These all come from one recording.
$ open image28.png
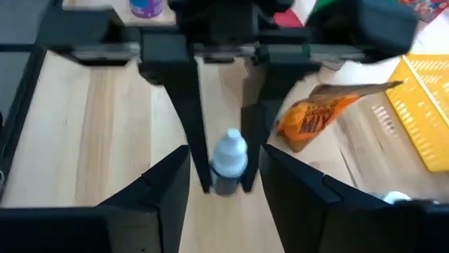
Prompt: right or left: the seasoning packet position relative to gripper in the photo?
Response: right

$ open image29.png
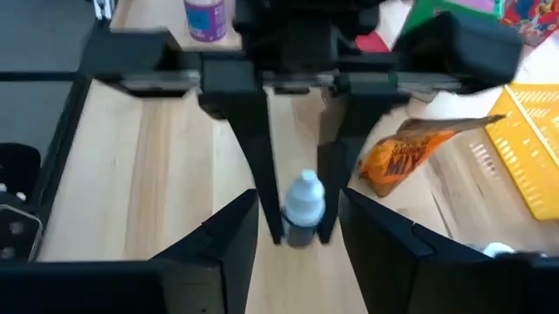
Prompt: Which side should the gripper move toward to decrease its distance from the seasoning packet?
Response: right

